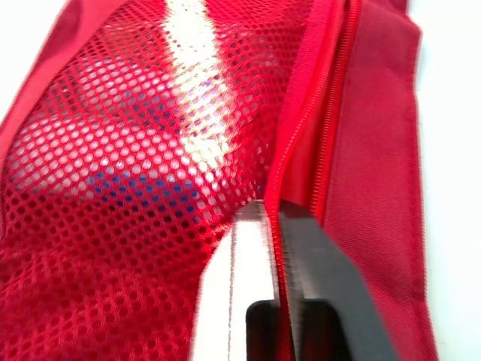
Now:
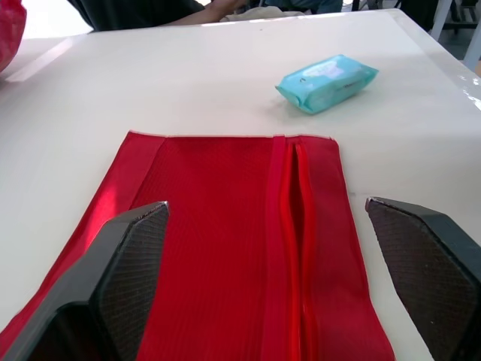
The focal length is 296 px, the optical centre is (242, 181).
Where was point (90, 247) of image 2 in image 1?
on the gripper
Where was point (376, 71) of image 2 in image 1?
out of view
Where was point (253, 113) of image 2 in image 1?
out of view
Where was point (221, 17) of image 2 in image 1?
out of view
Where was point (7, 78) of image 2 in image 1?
out of view
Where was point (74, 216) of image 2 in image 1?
out of view
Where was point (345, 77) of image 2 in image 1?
out of view
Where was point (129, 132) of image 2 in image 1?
out of view
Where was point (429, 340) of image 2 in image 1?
on the gripper
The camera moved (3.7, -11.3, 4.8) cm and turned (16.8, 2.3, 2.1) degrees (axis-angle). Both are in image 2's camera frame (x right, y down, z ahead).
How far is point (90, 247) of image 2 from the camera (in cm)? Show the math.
Same point in image 1: it moves with the camera, so can't triangulate
Depth ≈ 6.8 cm
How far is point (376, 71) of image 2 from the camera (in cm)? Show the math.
Same point in image 1: out of view, so can't triangulate
Depth ≈ 28.1 cm
